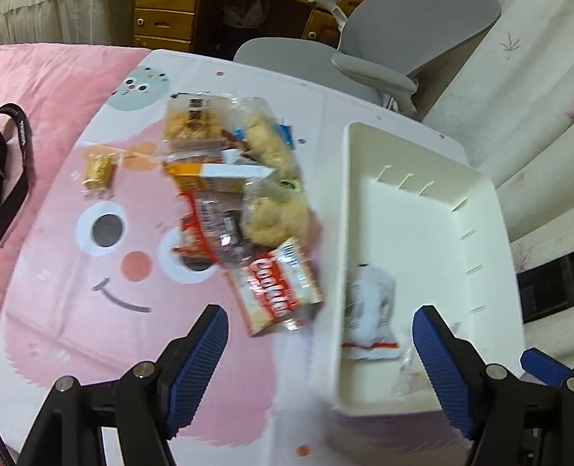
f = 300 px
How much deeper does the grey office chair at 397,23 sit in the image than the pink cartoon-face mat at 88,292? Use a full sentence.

The offset in depth of the grey office chair at 397,23 relative to the pink cartoon-face mat at 88,292 is 43 centimetres.

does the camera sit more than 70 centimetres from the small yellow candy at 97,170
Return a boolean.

False

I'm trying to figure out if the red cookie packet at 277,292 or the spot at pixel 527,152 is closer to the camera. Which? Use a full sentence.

In the depth comparison of the red cookie packet at 277,292 and the spot at pixel 527,152, the closer one is the red cookie packet at 277,292.

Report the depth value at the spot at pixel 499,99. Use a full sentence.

The spot at pixel 499,99 appears at a camera distance of 47 centimetres.

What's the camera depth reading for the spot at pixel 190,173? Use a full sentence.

The spot at pixel 190,173 is at a depth of 30 centimetres.

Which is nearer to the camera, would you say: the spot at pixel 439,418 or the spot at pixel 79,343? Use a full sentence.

Between the spot at pixel 439,418 and the spot at pixel 79,343, the one more in the foreground is the spot at pixel 79,343.

